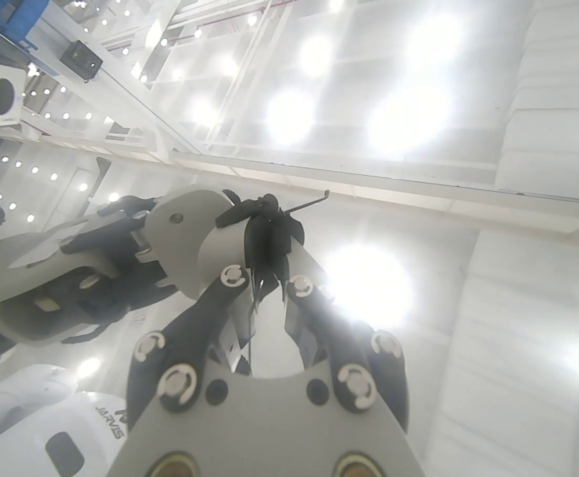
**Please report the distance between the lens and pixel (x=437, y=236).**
2483 millimetres.

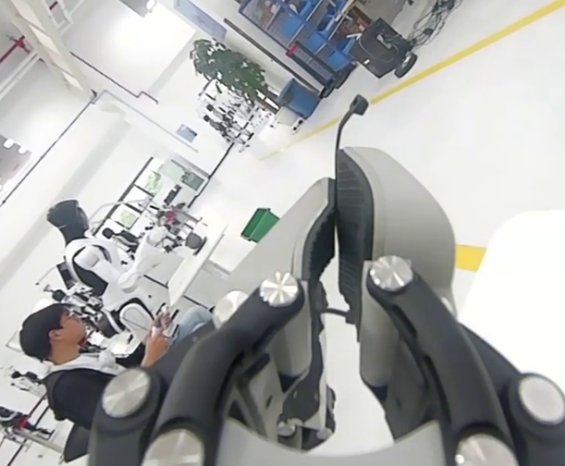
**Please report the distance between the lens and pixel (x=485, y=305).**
473 millimetres.

